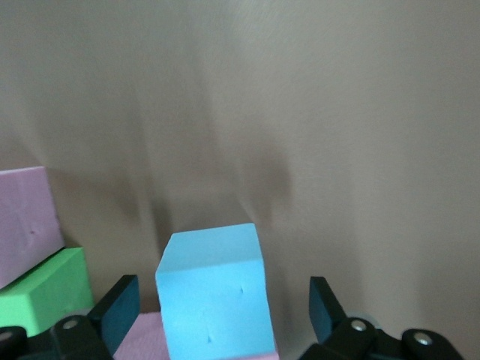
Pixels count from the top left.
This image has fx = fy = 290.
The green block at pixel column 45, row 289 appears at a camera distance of 6.6 inches.
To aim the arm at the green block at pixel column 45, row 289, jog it 4.1 inches to the left and 0.0 inches up.
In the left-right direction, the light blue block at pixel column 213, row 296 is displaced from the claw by 0.2 inches to the left.
